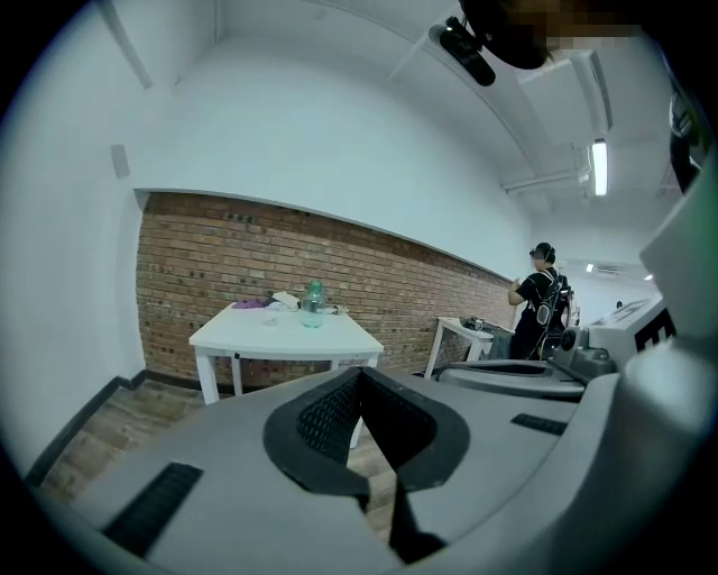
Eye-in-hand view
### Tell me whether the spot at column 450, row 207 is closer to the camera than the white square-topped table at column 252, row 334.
No.

